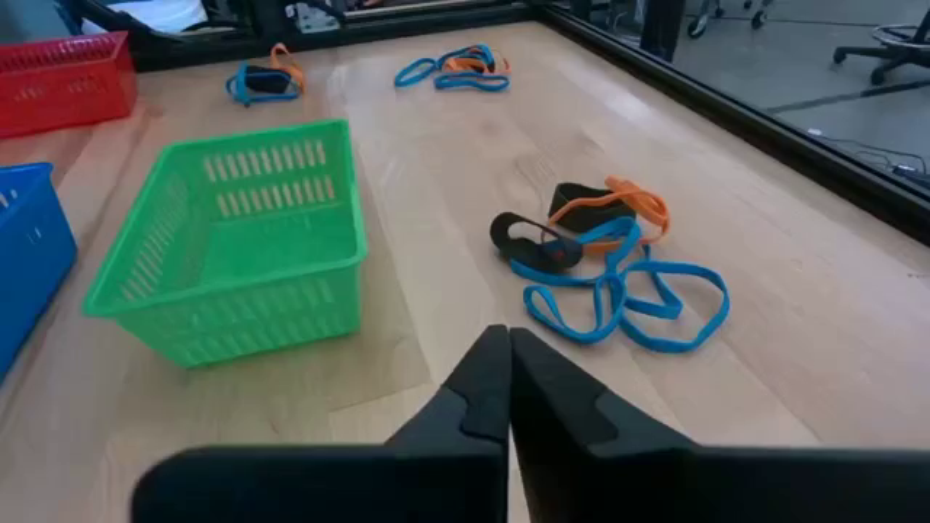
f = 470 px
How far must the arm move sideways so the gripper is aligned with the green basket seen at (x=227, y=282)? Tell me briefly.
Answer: Should be 110 mm left.
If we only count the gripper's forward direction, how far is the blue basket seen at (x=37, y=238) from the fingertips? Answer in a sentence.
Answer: I'd say 148 mm.
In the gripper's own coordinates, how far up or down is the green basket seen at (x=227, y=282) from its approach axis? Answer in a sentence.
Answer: The gripper should go 20 mm down.
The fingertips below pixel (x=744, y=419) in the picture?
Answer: No.
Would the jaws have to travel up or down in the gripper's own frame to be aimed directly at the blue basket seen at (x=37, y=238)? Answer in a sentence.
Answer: The gripper should go down.
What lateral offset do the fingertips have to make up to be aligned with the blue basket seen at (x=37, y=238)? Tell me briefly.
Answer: 247 mm left, approximately.
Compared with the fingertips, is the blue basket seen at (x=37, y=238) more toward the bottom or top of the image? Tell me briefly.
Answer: The blue basket seen at (x=37, y=238) is nearer the top of the image than the fingertips.
